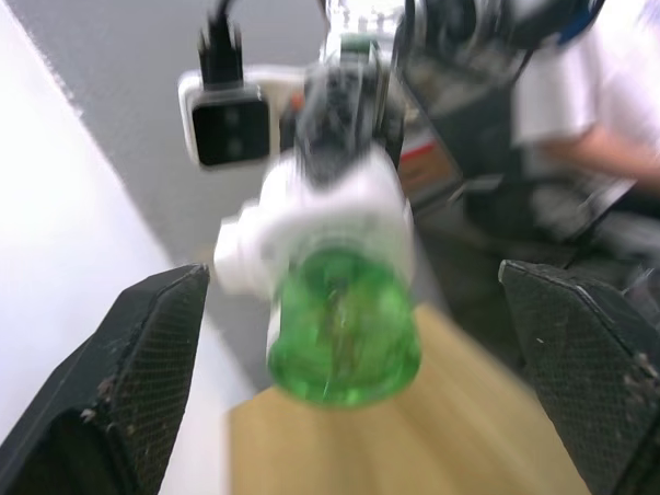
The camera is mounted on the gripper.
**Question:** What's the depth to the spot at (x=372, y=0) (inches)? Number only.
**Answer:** 9.6

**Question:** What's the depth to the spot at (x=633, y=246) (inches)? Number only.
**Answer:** 35.0

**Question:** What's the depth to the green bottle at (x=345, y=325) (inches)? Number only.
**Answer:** 4.7

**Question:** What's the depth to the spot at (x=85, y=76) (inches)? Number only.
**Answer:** 23.2

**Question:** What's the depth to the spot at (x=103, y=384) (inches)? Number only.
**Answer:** 2.3

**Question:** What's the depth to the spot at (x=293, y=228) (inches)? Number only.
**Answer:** 5.3

